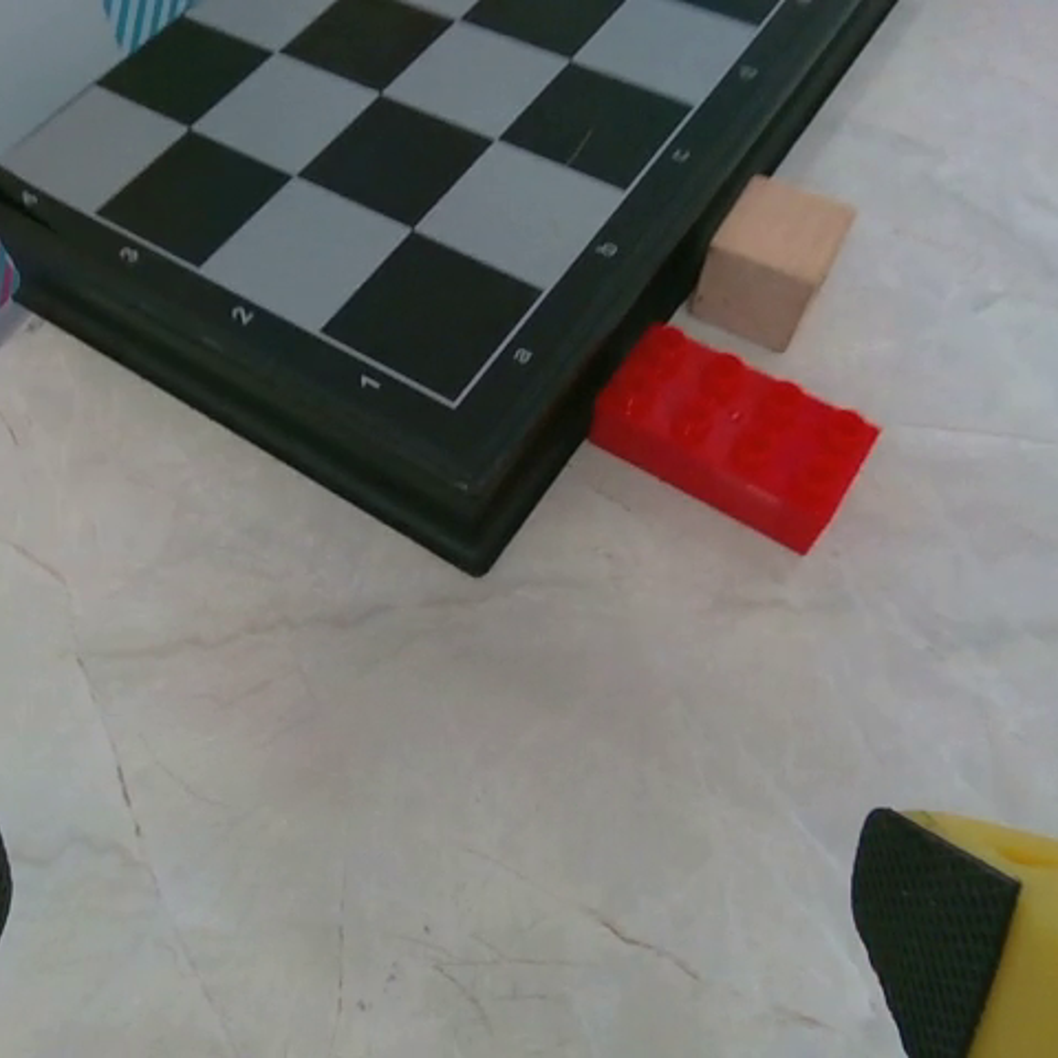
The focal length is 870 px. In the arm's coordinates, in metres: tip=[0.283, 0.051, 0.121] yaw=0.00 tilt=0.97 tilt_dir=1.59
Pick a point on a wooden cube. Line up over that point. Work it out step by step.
Wooden cube: at (774, 258)
Where the gripper would land: (447, 940)
Gap right in the picture ~ 0.090 m
Gap up in the picture ~ 0.156 m
Picture right, in the arm's axes = (cos(yaw), sin(yaw)) = (cos(0.00), sin(0.00)) = (1.000, 0.000)
Picture up, in the arm's axes = (-sin(yaw), cos(yaw)) = (0.000, 1.000)
Move = gap right * picture right + gap up * picture up = 0.090 * (1.000, 0.000) + 0.156 * (0.000, 1.000) = (0.090, 0.156) m
New position = tip + move = (0.283, 0.051) + (0.090, 0.156) = (0.373, 0.207) m
Length of the move = sqrt(0.090**2 + 0.156**2) = 0.180 m
Lined up already (within 0.02 m)? 0.180 >= 0.02, so no
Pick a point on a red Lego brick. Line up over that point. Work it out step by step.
Red Lego brick: at (735, 433)
Where the gripper would land: (447, 940)
Gap right in the picture ~ 0.075 m
Gap up in the picture ~ 0.112 m
Picture right, in the arm's axes = (cos(yaw), sin(yaw)) = (cos(0.00), sin(0.00)) = (1.000, 0.000)
Picture up, in the arm's axes = (-sin(yaw), cos(yaw)) = (0.000, 1.000)
Move = gap right * picture right + gap up * picture up = 0.075 * (1.000, 0.000) + 0.112 * (0.000, 1.000) = (0.075, 0.112) m
New position = tip + move = (0.283, 0.051) + (0.075, 0.112) = (0.358, 0.163) m
Length of the move = sqrt(0.075**2 + 0.112**2) = 0.135 m
Lined up already (within 0.02 m)? 0.135 >= 0.02, so no
